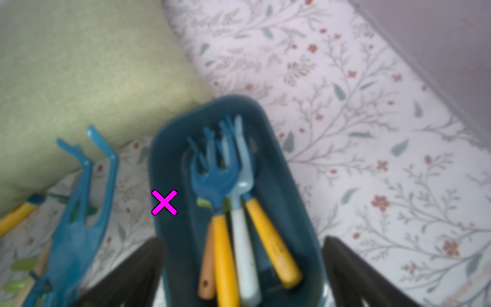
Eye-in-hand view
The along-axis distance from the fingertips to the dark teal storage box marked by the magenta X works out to 4.2 in.
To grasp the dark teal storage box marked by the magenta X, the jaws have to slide left.
